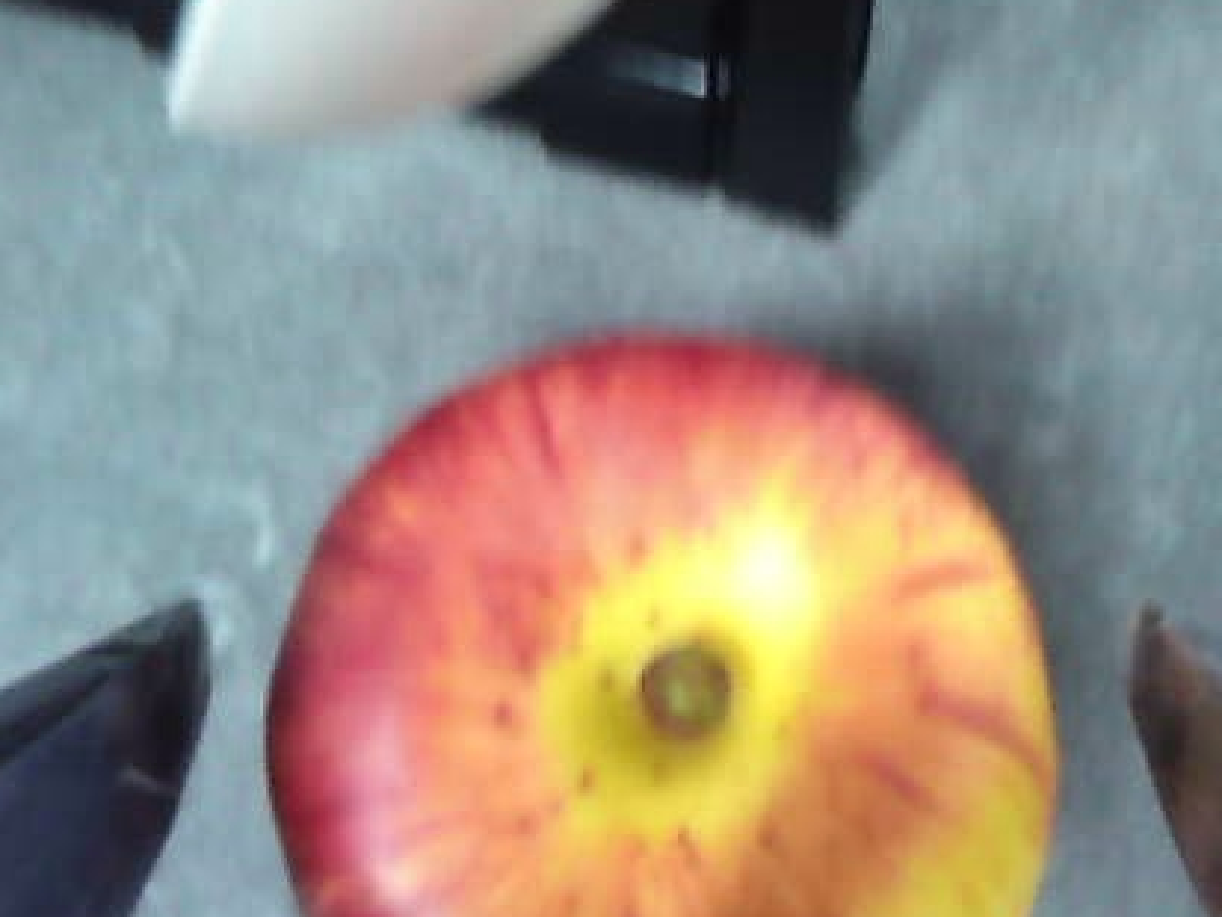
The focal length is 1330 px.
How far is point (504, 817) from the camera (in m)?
0.102
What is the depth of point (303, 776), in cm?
10.6
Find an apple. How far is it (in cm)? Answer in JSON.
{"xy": [664, 711], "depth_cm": 10.5}
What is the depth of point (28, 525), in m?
0.177
